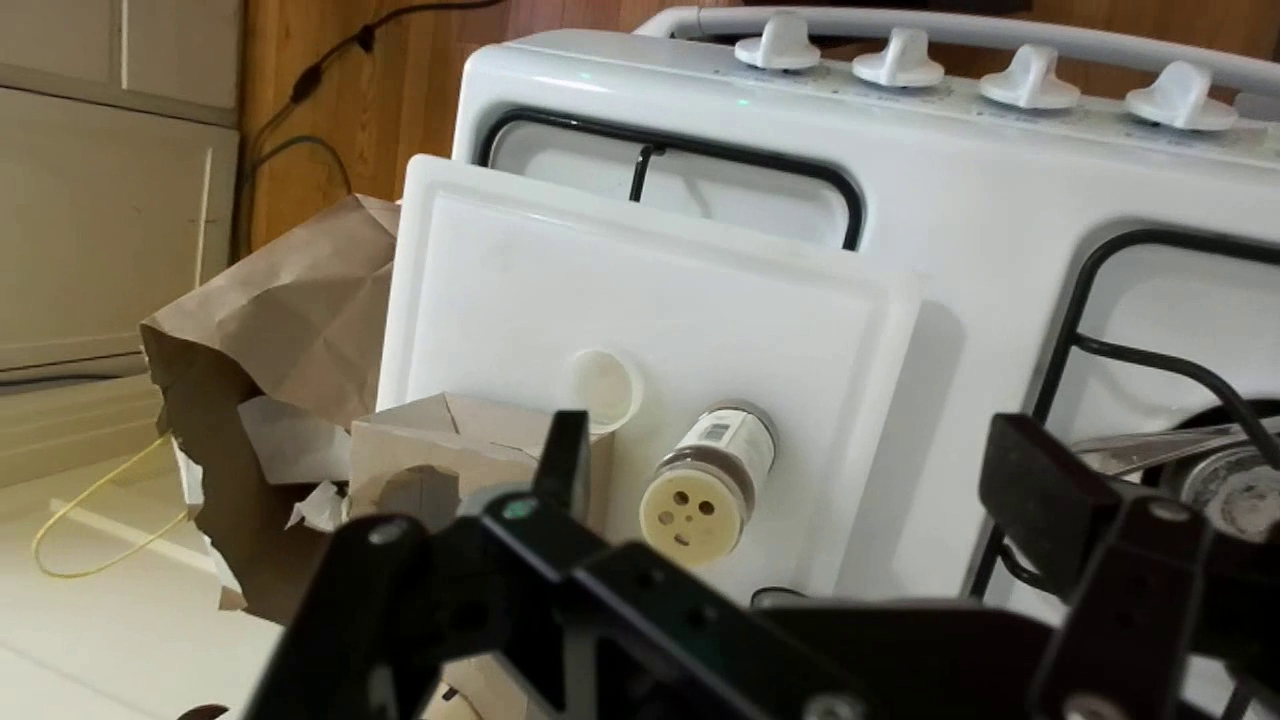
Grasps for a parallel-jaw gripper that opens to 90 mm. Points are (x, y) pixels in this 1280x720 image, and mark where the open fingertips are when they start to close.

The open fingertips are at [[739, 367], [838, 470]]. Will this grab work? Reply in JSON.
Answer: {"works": false, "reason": "misses"}

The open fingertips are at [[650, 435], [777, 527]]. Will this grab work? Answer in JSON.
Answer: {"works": true}

